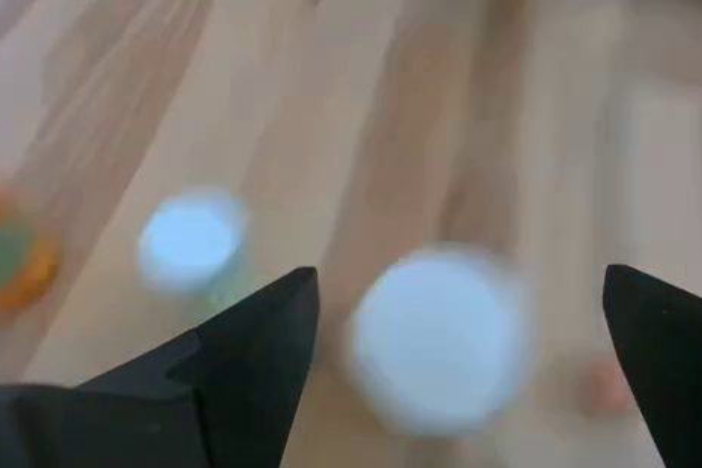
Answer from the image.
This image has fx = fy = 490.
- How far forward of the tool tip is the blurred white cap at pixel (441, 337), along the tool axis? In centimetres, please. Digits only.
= 0.8
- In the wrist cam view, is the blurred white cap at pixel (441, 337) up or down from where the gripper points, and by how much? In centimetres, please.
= down by 2.0
